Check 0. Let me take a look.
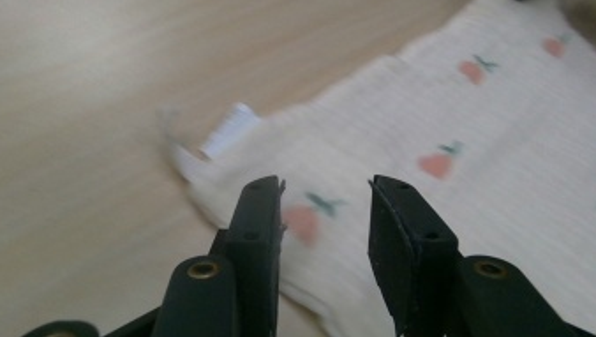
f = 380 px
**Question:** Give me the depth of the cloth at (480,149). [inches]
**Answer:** 7.8

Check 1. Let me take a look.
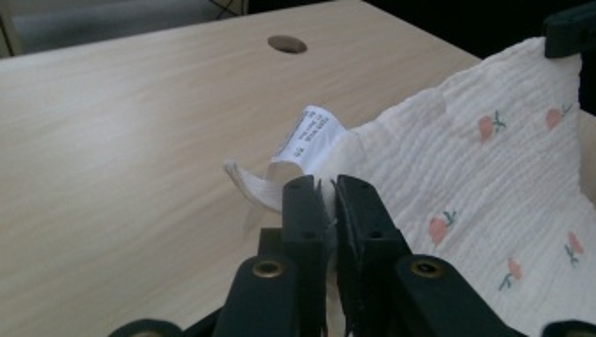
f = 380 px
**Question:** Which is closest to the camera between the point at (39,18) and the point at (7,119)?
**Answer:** point at (7,119)

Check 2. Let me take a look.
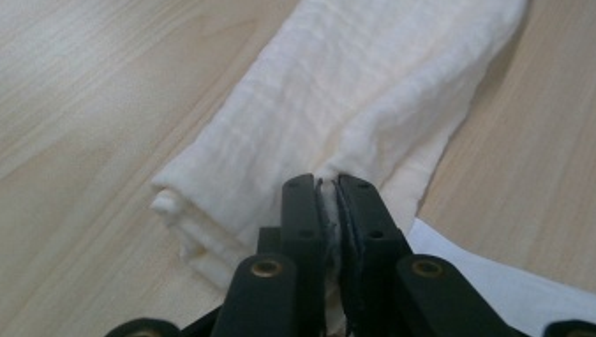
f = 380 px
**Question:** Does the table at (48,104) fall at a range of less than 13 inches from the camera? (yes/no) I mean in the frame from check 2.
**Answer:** Yes.

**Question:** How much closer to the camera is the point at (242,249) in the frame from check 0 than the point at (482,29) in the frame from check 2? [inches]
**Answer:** 2.9

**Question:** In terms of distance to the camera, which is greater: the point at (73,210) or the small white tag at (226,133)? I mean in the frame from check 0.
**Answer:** small white tag at (226,133)

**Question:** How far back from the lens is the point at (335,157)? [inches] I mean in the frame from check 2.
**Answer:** 4.2

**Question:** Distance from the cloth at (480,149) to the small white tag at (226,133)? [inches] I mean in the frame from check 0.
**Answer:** 5.0

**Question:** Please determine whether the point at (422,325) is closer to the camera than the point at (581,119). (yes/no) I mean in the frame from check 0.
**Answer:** Yes.

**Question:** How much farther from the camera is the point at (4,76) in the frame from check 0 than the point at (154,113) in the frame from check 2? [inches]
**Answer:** 0.9

